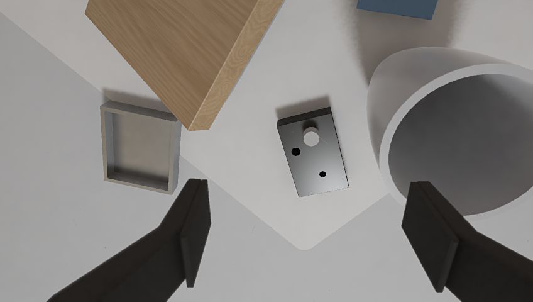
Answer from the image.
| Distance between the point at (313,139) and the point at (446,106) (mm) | 103 millimeters |
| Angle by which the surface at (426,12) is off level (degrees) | 0° |
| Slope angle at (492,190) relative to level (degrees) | 89° |
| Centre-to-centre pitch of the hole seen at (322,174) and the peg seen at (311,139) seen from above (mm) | 41 millimeters |
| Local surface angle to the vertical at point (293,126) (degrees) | 90° |
